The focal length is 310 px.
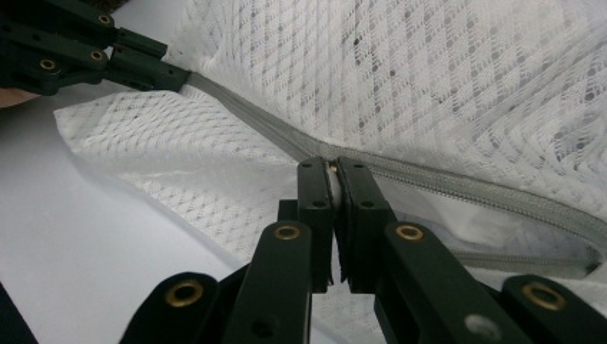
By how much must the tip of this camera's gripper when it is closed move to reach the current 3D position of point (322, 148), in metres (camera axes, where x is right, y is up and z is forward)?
(0.000, 0.017, 0.029)

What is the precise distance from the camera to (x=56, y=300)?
0.517 feet

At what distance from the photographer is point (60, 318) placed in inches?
6.05

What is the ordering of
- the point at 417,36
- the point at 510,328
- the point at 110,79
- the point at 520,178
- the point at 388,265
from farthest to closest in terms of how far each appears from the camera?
the point at 110,79 → the point at 417,36 → the point at 520,178 → the point at 388,265 → the point at 510,328

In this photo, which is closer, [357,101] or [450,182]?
[450,182]

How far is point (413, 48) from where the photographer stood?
0.136 meters

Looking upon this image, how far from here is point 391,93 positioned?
0.138 meters

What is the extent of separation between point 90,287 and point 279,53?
0.152 meters

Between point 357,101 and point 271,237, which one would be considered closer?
point 271,237

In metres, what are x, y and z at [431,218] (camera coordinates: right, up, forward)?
(0.053, -0.019, 0.129)

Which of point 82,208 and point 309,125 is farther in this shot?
point 82,208

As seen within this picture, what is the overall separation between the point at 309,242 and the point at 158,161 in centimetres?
12.9

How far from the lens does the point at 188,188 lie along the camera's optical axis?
16.8 centimetres

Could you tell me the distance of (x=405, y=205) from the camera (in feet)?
0.440

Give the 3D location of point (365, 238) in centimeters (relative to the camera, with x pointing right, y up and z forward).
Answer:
(1.6, -1.7, 7.7)

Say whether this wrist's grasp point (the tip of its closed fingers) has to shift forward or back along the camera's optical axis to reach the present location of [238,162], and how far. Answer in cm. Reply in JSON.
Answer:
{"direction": "forward", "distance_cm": 4.3}

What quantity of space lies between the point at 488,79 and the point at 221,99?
13.0 centimetres

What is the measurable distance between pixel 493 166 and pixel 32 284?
22.3cm

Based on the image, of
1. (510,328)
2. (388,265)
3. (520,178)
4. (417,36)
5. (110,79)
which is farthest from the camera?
(110,79)

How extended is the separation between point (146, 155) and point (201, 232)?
0.165ft

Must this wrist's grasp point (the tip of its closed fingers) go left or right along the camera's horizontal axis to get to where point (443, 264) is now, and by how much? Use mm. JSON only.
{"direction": "right", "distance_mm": 18}

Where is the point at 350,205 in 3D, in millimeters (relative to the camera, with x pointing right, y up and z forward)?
(12, -9, 80)

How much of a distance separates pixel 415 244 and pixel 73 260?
0.589 feet

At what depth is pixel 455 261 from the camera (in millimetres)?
60

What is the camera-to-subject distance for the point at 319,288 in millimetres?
79

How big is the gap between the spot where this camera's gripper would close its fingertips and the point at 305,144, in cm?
3.9

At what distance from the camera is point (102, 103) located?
0.175 metres
